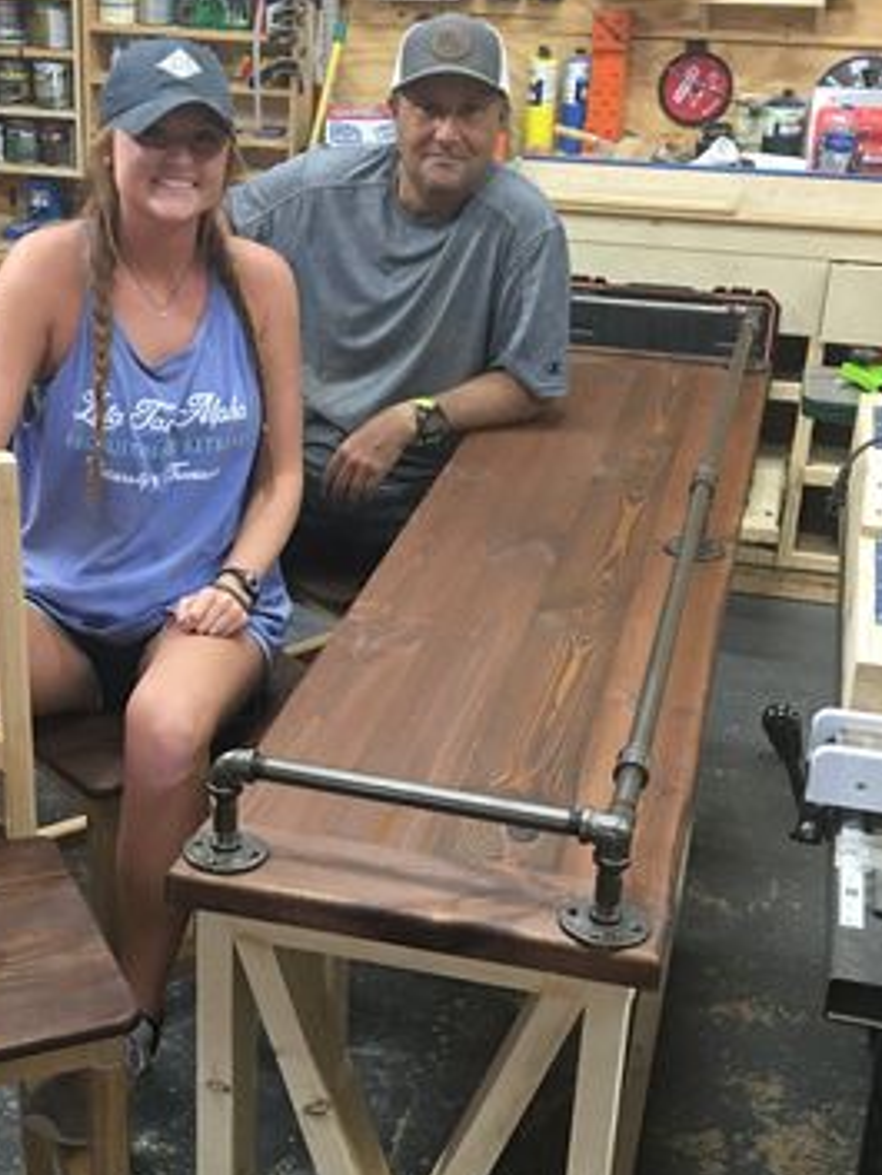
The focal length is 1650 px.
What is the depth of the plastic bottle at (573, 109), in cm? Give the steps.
Edges: (578, 49), (570, 156)
Real span ≈ 27.7 cm
Apparent span = √((578 - 570)² + (156 - 49)²) = 107 px
Distance from the camera = focal length × real span / apparent span = 1650 × 27.7 / 107 = 427.1 cm
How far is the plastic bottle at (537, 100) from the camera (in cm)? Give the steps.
Edges: (544, 45), (536, 156)
Real span ≈ 28.9 cm
Apparent span = √((544 - 536)² + (156 - 45)²) = 111 px
Distance from the camera = focal length × real span / apparent span = 1650 × 28.9 / 111 = 429.6 cm
